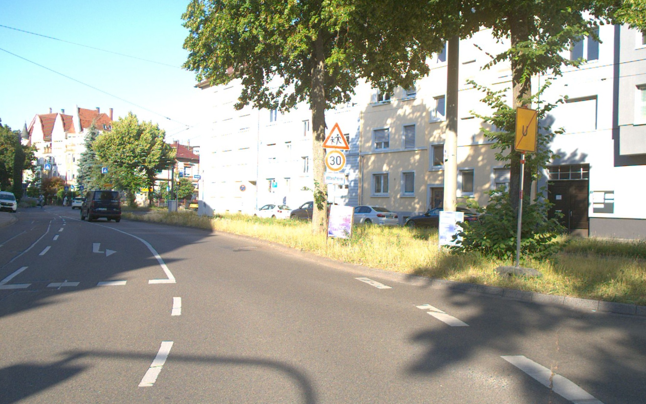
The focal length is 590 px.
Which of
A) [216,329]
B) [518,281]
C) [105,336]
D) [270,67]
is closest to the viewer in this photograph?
[105,336]

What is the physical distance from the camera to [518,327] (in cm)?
711

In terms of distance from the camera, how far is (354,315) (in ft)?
25.8

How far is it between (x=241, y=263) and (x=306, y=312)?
645cm

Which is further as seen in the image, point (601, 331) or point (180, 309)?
point (180, 309)

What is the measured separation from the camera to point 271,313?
26.0ft

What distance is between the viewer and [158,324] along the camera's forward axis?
7271mm

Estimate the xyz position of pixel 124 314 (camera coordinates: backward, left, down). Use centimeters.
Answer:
(-780, 262, 141)

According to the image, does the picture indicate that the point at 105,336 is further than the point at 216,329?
No

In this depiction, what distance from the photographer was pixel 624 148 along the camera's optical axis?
1042 inches

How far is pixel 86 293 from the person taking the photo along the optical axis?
9620 mm

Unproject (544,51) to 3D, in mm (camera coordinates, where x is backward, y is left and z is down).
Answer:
(-11847, -4418, -2865)

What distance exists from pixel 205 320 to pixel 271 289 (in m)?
2.65

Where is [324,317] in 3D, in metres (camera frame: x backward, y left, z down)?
(-7.72, -0.02, 1.43)

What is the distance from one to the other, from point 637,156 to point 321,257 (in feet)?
61.5

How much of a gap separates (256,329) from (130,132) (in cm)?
7415

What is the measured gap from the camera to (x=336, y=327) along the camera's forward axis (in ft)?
23.2

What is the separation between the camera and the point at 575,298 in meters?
8.79

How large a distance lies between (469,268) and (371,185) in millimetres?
30592

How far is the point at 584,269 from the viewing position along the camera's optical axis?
35.5 feet

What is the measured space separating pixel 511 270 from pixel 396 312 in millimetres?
3287

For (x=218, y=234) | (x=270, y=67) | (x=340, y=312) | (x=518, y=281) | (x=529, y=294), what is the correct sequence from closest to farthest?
(x=340, y=312) → (x=529, y=294) → (x=518, y=281) → (x=270, y=67) → (x=218, y=234)
